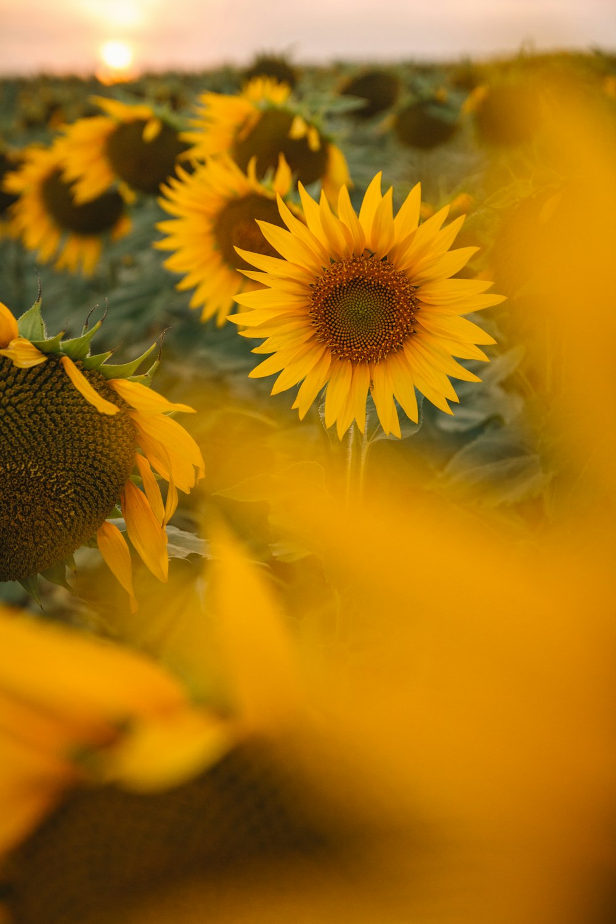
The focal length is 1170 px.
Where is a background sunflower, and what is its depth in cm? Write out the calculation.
Pixel: (217, 229)
Endpoints: (195, 307), (236, 164)
Apparent size = sqrt((236 - 195)**2 + (307 - 164)**2) = 149 px
Physical size ~ 15.9 cm
Depth = focal length * physical size / apparent size = 1170 * 15.9 / 149 = 124.9 cm
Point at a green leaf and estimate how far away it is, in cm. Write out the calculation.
Pixel: (497, 469)
Endpoints: (447, 464), (551, 475)
Apparent size = sqrt((551 - 447)**2 + (475 - 464)**2) = 105 px
Physical size ~ 8.3 cm
Depth = focal length * physical size / apparent size = 1170 * 8.3 / 105 = 92.5 cm
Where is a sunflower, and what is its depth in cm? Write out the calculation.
Pixel: (364, 307)
Endpoints: (240, 253), (486, 358)
Apparent size = sqrt((486 - 240)**2 + (358 - 253)**2) = 267 px
Physical size ~ 17.9 cm
Depth = focal length * physical size / apparent size = 1170 * 17.9 / 267 = 78.4 cm
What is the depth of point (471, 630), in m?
0.52
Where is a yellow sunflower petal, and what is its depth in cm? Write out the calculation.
Pixel: (145, 530)
Endpoints: (127, 482), (164, 580)
Apparent size = sqrt((164 - 127)**2 + (580 - 482)**2) = 105 px
Physical size ~ 7.1 cm
Depth = focal length * physical size / apparent size = 1170 * 7.1 / 105 = 79.1 cm
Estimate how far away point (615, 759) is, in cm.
52.4
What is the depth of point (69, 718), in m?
0.60
